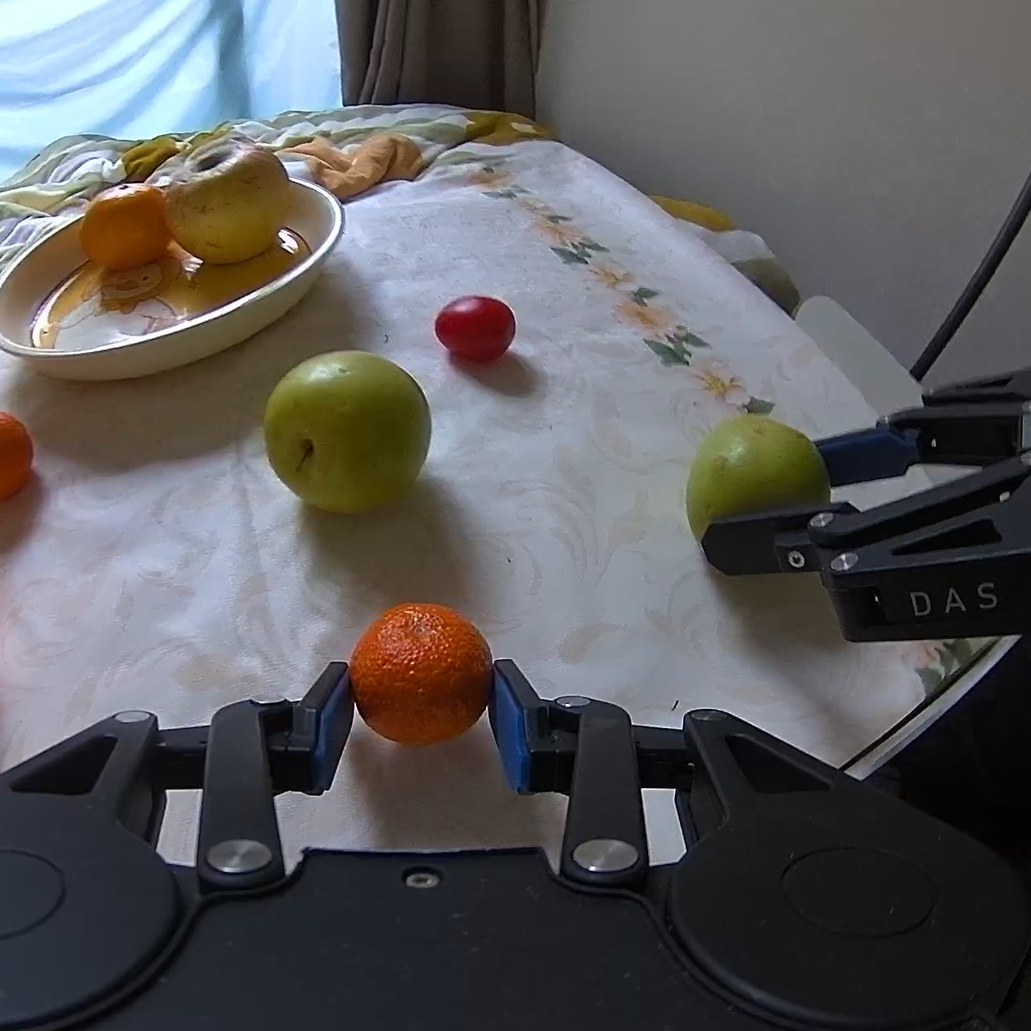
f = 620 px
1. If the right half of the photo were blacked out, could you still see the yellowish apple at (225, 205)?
yes
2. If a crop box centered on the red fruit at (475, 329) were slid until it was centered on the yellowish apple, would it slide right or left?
left
